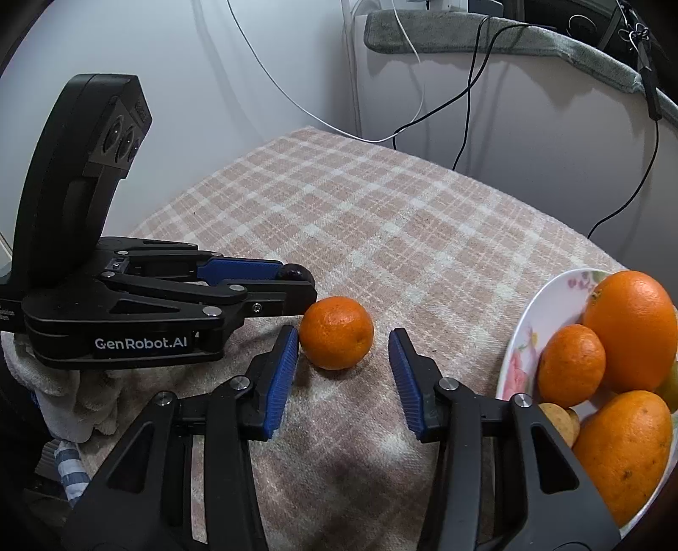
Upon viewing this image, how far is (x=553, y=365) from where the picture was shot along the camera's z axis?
0.263 ft

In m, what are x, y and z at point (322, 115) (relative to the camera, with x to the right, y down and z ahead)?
(-0.033, -0.271, 0.406)

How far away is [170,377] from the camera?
0.434 ft

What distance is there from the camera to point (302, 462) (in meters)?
0.100

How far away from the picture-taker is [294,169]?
10.96 inches

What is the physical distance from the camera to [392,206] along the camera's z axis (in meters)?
0.213

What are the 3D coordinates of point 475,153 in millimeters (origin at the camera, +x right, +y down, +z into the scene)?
(215, -184, 349)

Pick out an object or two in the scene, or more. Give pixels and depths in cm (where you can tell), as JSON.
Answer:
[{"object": "white flowered plate", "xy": [521, 339], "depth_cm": 9.7}, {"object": "mandarin", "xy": [337, 333], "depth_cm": 11.4}, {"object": "small yellowish fruit", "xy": [559, 420]}]

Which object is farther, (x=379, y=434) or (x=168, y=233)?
(x=168, y=233)

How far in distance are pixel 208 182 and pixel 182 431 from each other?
310mm

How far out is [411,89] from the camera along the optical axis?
34.7 cm

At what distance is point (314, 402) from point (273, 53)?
1.380 ft

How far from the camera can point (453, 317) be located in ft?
0.471

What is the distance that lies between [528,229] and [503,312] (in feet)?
0.313

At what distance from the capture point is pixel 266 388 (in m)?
0.077

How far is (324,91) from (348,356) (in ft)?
1.434

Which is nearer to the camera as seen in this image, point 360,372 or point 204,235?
point 360,372

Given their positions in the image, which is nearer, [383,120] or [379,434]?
[379,434]
